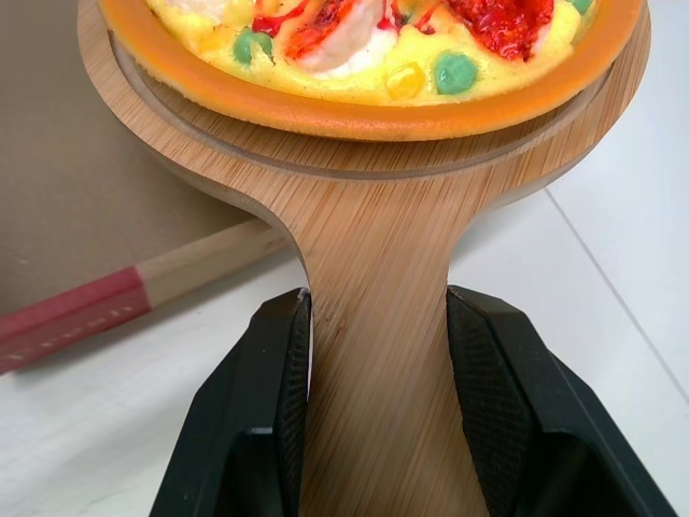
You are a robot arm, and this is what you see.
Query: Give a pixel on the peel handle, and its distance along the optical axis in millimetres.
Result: [377, 354], 90 mm
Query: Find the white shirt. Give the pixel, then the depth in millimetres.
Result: not visible
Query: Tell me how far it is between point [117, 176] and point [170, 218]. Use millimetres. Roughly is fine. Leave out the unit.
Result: 29
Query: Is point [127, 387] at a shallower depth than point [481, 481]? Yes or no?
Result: no
